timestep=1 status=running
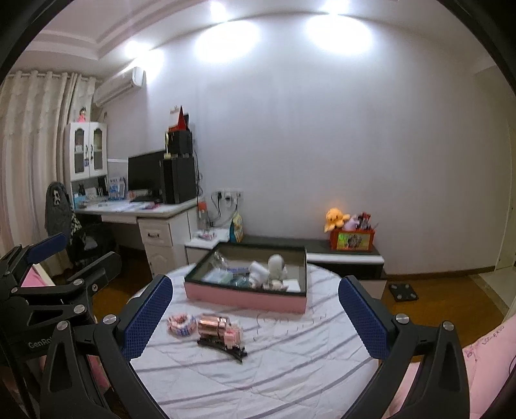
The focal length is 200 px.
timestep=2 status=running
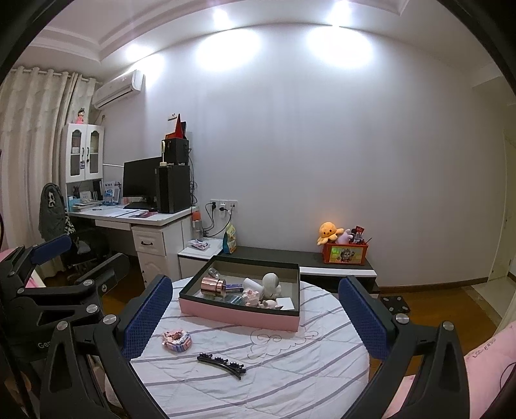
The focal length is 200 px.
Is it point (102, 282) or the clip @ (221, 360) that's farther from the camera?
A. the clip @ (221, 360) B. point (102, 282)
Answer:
A
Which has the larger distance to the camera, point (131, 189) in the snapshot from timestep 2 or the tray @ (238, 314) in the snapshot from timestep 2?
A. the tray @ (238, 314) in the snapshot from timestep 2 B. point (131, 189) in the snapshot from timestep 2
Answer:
B
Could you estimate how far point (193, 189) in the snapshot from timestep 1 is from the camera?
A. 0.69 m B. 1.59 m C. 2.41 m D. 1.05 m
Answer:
B
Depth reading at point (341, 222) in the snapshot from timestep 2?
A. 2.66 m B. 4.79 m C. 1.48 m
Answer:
C
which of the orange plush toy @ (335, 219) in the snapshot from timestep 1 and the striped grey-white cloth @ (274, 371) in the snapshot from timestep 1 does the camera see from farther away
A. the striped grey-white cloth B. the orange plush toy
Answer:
B
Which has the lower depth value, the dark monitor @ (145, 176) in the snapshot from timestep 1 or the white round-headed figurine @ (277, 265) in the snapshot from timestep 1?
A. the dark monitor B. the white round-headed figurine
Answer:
B
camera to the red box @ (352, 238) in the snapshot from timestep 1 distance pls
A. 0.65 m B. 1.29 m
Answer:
B
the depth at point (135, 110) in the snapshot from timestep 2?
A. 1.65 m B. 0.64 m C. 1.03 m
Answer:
A
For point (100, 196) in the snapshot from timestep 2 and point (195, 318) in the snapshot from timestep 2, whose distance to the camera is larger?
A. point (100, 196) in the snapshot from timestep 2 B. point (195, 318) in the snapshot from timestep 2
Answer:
A
